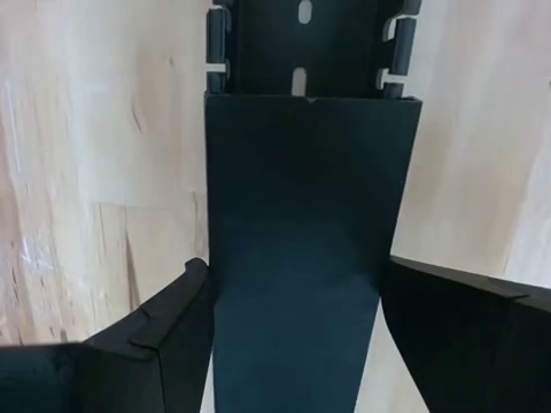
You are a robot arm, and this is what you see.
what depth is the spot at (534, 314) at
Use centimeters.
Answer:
It's 6.0 centimeters away.
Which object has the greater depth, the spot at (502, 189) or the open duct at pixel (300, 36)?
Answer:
The spot at (502, 189) lies farther out.
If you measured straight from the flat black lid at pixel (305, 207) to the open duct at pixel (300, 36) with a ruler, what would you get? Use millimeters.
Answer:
44 millimeters or so.
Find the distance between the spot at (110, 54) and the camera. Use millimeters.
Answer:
136 millimeters or so.
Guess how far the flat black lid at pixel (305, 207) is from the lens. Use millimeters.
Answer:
Maybe 95 millimeters.
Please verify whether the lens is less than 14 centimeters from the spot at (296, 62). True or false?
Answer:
True.
